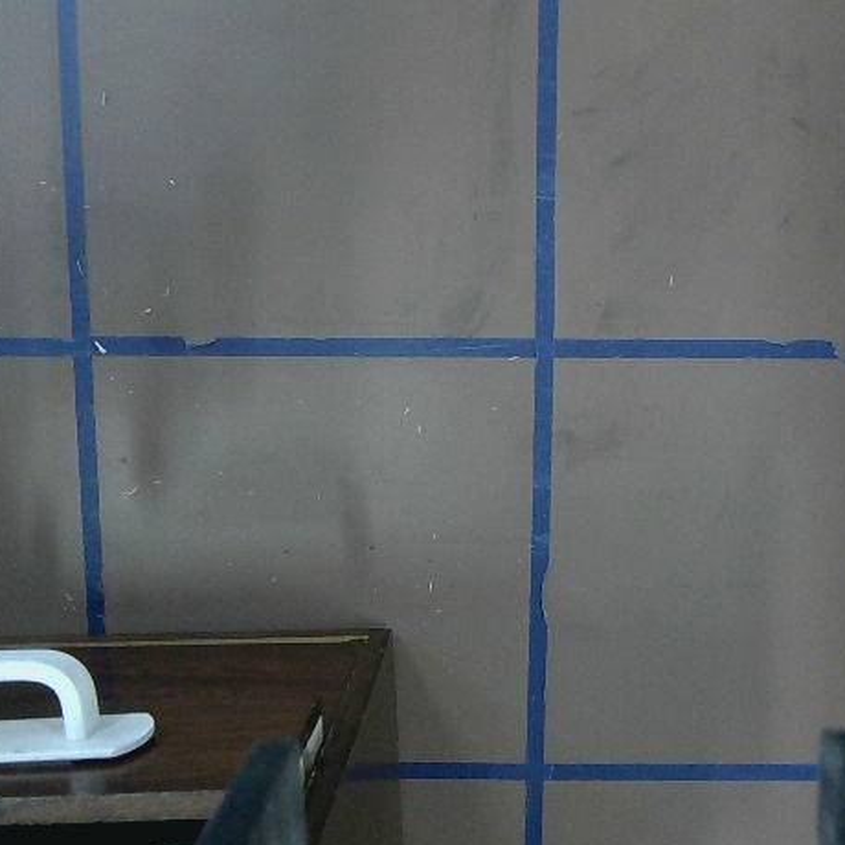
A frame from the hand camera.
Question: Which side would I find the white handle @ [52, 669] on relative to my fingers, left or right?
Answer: left

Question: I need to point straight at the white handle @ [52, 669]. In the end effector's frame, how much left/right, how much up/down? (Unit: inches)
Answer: left 7.5 in and down 2.0 in

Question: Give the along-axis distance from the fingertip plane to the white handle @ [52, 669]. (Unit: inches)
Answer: about 6.9 in

